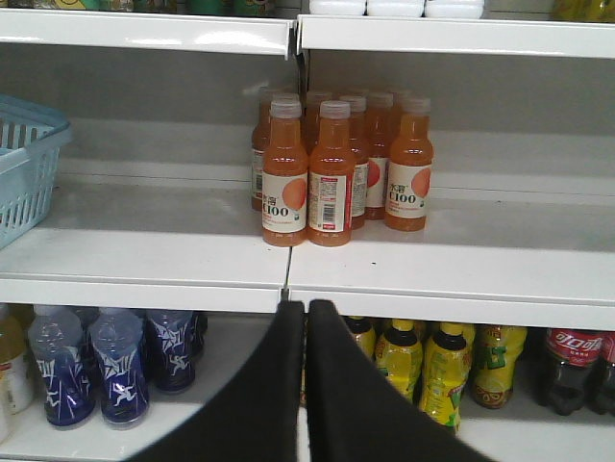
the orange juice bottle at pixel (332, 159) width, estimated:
2 inches
